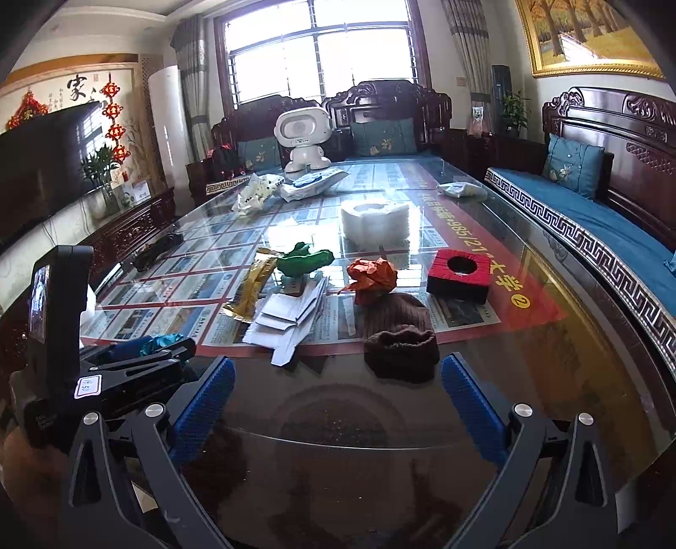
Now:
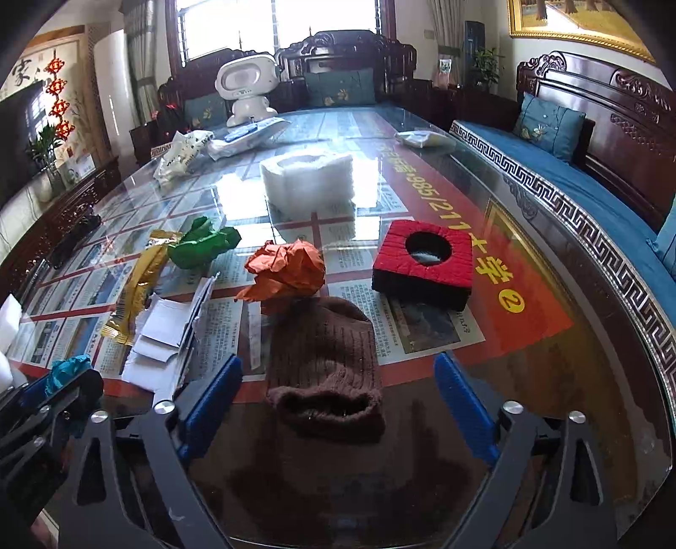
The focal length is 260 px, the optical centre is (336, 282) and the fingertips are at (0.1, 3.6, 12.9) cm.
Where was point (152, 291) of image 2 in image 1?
[261, 289]
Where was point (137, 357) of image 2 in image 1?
[258, 327]
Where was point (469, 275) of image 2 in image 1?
[488, 279]
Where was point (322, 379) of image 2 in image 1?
[402, 330]
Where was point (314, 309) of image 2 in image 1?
[392, 297]
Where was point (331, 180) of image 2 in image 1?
[394, 222]
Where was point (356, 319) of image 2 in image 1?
[417, 306]
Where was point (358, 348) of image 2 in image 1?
[420, 319]
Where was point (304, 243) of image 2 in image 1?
[384, 260]
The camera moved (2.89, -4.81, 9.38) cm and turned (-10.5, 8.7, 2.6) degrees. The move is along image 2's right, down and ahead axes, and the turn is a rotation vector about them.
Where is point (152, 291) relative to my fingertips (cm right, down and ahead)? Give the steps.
In image 1: (261, 289)
Lens distortion: too large to triangulate
Depth ≈ 18.8 cm
Right of the camera ≈ -16.3 cm
Down from the camera ≈ 0.8 cm
From the fingertips = (right, down, depth) − fingertips = (-16.3, 0.8, 18.8) − (0.1, 3.6, 12.9) = (-16.4, -2.8, 5.9) cm
Between the fingers? no
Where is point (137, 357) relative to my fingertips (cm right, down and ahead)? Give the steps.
In image 1: (258, 327)
Lens distortion: too large to triangulate
Depth ≈ 13.7 cm
Right of the camera ≈ -14.0 cm
Down from the camera ≈ 5.2 cm
From the fingertips = (right, down, depth) − fingertips = (-14.0, 5.2, 13.7) − (0.1, 3.6, 12.9) = (-14.1, 1.6, 0.8) cm
Between the fingers? no
